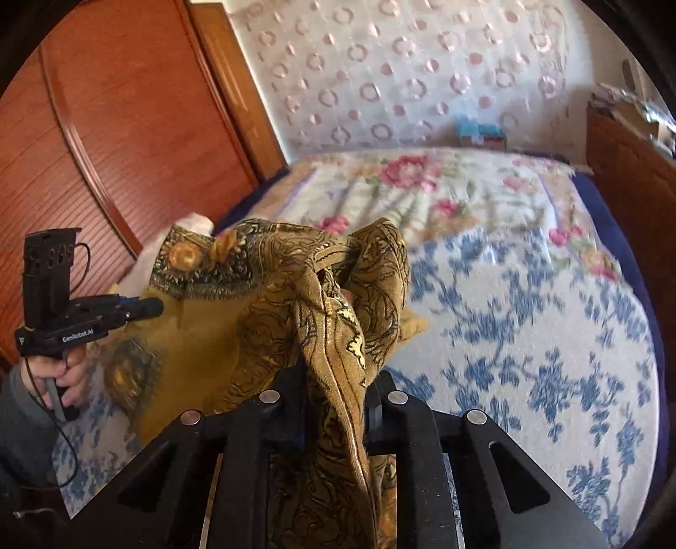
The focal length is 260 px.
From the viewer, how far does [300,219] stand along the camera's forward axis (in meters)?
0.859

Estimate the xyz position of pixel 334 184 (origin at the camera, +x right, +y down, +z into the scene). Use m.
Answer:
(0.012, -0.383, 0.999)

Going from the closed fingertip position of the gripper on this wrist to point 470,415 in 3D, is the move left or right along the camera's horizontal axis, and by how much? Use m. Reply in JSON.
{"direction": "right", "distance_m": 0.041}

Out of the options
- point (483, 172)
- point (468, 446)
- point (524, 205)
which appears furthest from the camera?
point (483, 172)

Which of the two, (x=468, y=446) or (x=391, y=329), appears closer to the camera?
(x=468, y=446)

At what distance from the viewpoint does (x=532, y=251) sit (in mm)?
448

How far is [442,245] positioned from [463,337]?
0.304 metres

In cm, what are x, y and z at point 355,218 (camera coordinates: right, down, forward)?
(7.1, -18.4, 77.2)

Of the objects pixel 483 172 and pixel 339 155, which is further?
pixel 339 155

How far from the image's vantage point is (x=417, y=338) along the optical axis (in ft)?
0.525

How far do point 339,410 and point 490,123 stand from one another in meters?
1.877

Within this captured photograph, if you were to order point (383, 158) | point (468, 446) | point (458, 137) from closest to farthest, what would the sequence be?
point (468, 446) < point (383, 158) < point (458, 137)

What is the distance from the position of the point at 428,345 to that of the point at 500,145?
156.5 cm

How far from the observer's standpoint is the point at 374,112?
1530 mm

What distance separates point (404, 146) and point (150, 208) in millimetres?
1639

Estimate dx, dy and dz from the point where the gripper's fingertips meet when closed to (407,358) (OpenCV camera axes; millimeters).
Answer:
(46, 13, 23)

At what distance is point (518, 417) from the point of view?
0.100 metres

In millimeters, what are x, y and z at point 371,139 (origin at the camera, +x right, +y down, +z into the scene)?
(290, -1031, 1693)

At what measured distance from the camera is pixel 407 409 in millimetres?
70

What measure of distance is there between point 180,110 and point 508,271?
3.833ft

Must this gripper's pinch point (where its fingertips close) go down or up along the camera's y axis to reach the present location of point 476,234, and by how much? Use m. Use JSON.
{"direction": "up", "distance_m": 0.118}

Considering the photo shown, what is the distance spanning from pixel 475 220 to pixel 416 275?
0.548m

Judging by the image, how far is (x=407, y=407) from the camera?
0.231 ft

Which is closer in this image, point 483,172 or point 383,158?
point 483,172

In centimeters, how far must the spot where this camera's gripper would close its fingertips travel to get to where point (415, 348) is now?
5.9

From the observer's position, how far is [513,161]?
79.3 cm

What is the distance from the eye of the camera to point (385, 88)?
136.3cm
